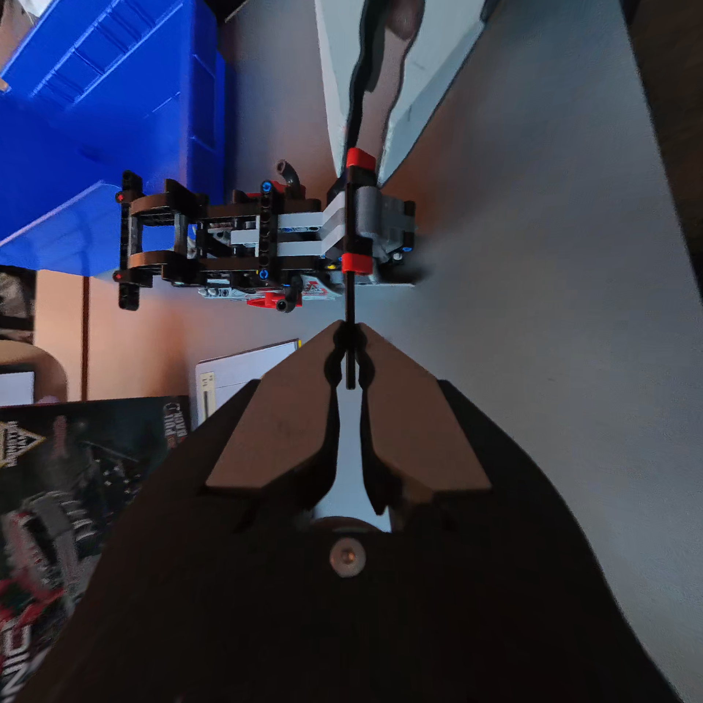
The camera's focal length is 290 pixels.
**Question:** How much greater is the camera distance to point x=327, y=524 than to point x=578, y=388?
A. 0.06 m
B. 0.12 m
**Answer:** A. 0.06 m

**Question:** Tell me the distance from the camera to point x=293, y=690.
A. 0.04 m
B. 0.02 m
**Answer:** A. 0.04 m

**Question:** Checking: how far is point x=662, y=142 from my camera right now?
A. 0.67 m
B. 1.33 m
**Answer:** A. 0.67 m

**Question:** How far from point x=578, y=388 is point x=327, y=524?
A. 0.09 m
B. 0.19 m
**Answer:** B. 0.19 m

**Question:** What's the depth to point x=149, y=434?
A. 0.26 m
B. 0.56 m
C. 0.38 m
**Answer:** A. 0.26 m

**Question:** How far is point x=132, y=77 from where the picture was taken?
A. 0.16 m
B. 0.67 m
C. 0.08 m
D. 0.33 m
**Answer:** D. 0.33 m

**Question:** Camera-to-point x=387, y=385 range?
A. 0.06 m
B. 0.09 m
**Answer:** B. 0.09 m

